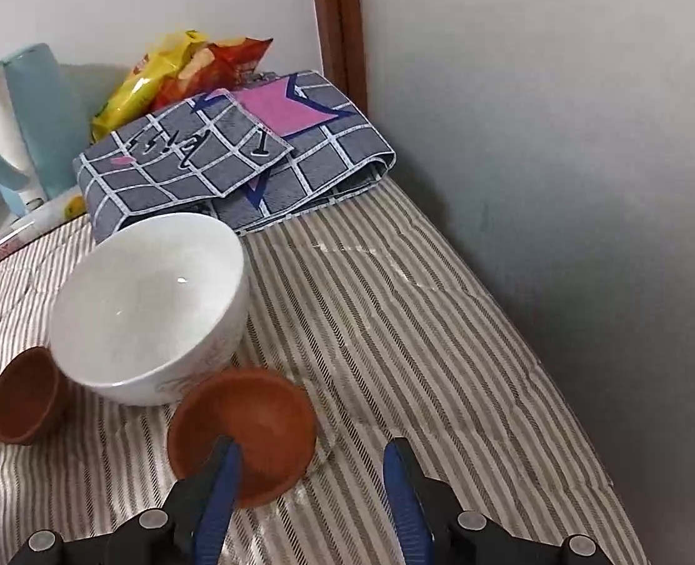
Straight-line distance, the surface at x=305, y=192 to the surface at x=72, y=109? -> 31.3 centimetres
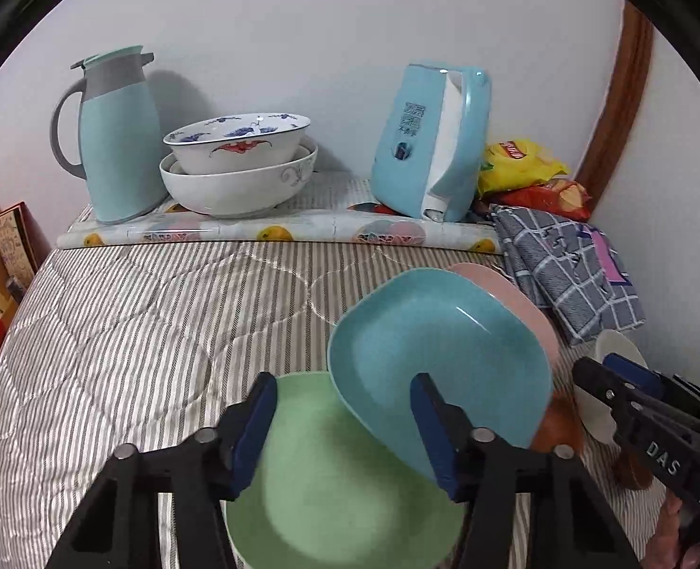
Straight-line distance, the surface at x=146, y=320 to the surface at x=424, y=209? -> 32.2 centimetres
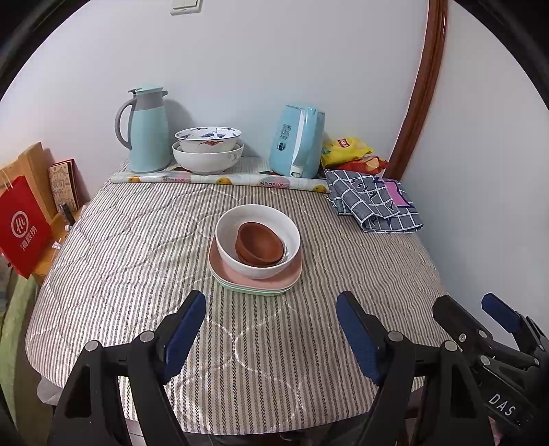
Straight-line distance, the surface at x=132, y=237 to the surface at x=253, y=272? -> 26.0 centimetres
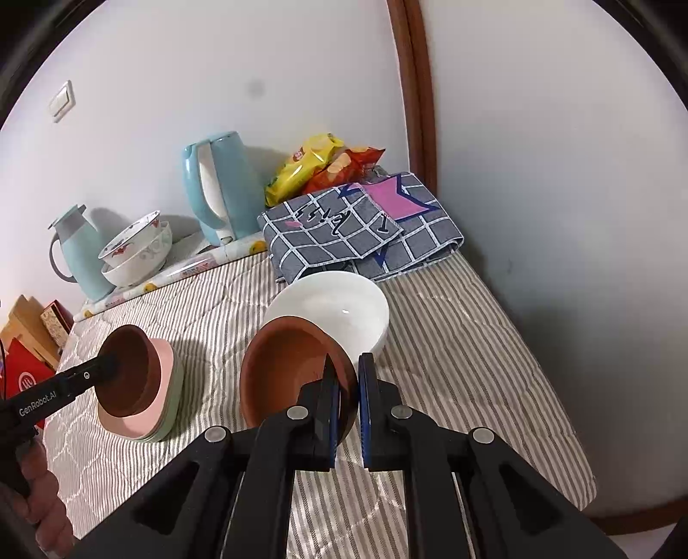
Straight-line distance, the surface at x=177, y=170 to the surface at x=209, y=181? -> 20.0 centimetres
